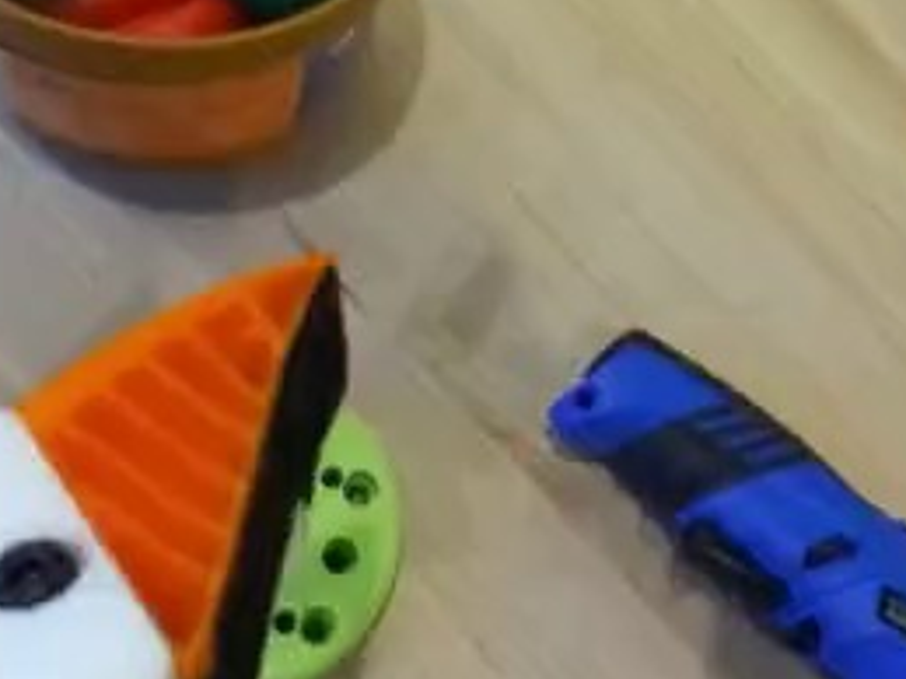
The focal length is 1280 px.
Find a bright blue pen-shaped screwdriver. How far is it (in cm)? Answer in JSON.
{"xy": [813, 575], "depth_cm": 36.5}
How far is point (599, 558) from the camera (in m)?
0.390
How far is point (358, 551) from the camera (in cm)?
35.3
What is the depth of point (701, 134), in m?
0.466
